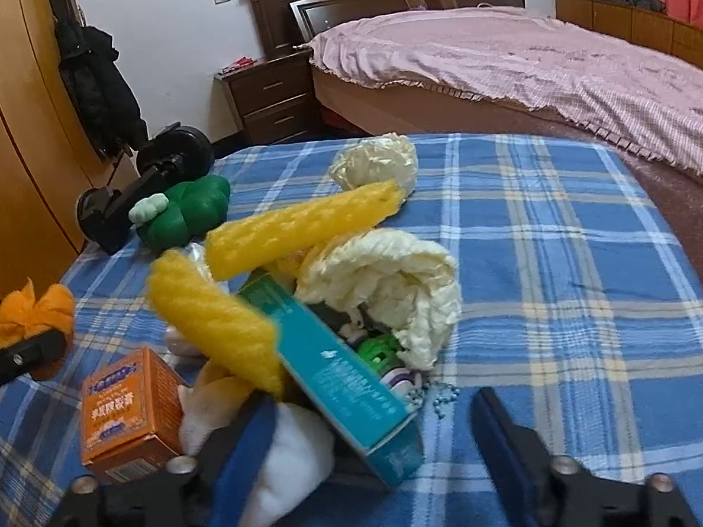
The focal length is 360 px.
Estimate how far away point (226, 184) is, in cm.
30.2
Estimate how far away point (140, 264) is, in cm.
26.8
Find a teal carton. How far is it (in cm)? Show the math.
Location: (345, 380)
Endpoints: (308, 398), (358, 355)
Size in the image = √((358 − 308)² + (398 − 355)²) = 66 px
Actual size ≈ 2.0 cm
Depth = focal length × actual size / size in the image = 360 × 2.0 / 66 = 10.9 cm
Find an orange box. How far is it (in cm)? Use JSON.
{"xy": [130, 416], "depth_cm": 11.5}
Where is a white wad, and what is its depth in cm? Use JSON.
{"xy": [281, 463], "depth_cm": 10.3}
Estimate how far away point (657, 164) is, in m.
0.454
